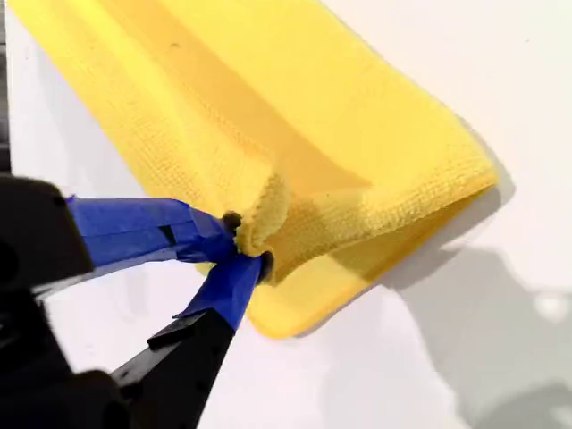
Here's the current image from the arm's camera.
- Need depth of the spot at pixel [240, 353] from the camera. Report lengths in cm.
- 29.2cm
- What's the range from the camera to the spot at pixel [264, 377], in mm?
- 273mm
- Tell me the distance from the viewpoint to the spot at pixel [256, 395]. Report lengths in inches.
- 11.1in
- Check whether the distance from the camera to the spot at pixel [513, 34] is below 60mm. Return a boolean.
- false
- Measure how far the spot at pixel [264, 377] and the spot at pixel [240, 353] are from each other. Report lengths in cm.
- 2.8cm
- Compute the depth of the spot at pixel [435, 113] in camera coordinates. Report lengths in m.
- 0.167m
